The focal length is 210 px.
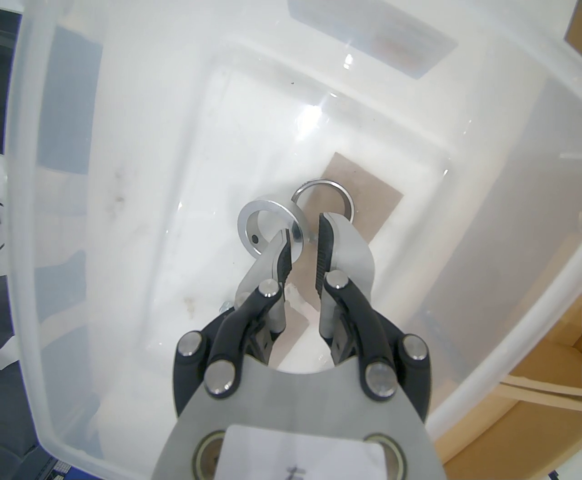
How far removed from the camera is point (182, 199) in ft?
0.500

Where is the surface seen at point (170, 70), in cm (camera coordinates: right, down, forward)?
(-8.4, -9.4, 12.4)

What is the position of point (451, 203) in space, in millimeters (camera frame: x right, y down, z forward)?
(115, -17, 162)

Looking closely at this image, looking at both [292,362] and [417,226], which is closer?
[417,226]

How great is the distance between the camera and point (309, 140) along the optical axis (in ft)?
0.470

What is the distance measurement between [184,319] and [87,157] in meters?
0.149

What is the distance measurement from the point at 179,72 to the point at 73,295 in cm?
19.9

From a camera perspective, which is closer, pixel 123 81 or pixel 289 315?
pixel 123 81

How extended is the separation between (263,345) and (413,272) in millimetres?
157

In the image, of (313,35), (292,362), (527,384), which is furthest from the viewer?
(292,362)

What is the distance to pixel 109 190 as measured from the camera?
145mm

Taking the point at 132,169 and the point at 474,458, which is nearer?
the point at 132,169

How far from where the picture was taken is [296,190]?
0.154 m

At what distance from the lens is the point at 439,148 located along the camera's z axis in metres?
0.148

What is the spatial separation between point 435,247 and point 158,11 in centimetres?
24.8

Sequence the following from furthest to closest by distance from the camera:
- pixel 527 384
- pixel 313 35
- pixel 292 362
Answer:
pixel 292 362 > pixel 527 384 > pixel 313 35

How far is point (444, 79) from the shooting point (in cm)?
13.3

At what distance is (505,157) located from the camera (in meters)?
0.149

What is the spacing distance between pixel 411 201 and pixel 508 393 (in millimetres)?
159

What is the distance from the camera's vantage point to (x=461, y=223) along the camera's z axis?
167mm

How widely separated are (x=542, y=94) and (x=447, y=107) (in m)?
0.064

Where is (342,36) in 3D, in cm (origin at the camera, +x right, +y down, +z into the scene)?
(2.1, -11.5, 12.3)

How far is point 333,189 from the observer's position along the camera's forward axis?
0.154 m
